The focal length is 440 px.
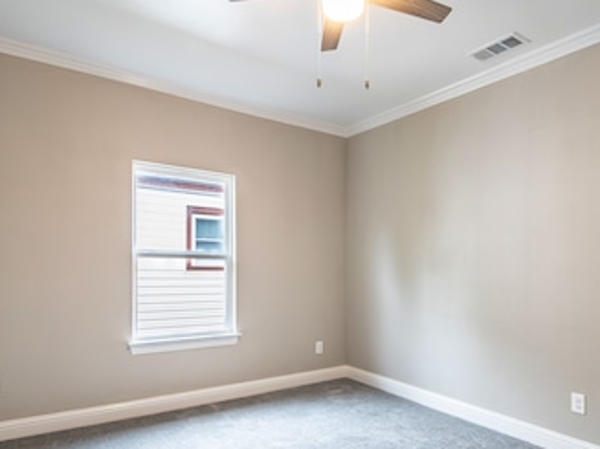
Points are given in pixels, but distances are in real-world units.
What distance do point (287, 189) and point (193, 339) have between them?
1666 mm

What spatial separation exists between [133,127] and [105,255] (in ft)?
3.38

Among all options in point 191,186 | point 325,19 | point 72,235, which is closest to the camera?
point 325,19

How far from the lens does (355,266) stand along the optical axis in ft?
15.0

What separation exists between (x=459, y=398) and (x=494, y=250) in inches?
48.2

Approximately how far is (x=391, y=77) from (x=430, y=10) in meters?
1.39

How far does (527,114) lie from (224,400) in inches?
131

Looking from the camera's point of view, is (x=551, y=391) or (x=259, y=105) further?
(x=259, y=105)

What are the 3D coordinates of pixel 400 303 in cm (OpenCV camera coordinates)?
(95, 75, 402)

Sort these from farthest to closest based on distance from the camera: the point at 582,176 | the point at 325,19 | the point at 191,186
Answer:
the point at 191,186 → the point at 582,176 → the point at 325,19

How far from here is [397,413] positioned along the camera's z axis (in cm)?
346

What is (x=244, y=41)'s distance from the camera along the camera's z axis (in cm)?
307

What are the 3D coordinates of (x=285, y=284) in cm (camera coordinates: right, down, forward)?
(-13, 62, 434)

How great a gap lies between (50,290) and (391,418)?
271 centimetres

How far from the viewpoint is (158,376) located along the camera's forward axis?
3.61 metres

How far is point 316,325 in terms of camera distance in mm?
4469

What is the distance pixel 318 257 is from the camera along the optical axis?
4.56m

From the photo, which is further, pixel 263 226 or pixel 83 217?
pixel 263 226

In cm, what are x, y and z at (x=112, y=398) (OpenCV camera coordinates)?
(-142, 136, 341)

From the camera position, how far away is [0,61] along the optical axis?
3.25 m

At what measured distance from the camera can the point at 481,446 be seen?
9.10ft

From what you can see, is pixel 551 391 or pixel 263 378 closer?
pixel 551 391

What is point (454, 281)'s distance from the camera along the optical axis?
351 centimetres
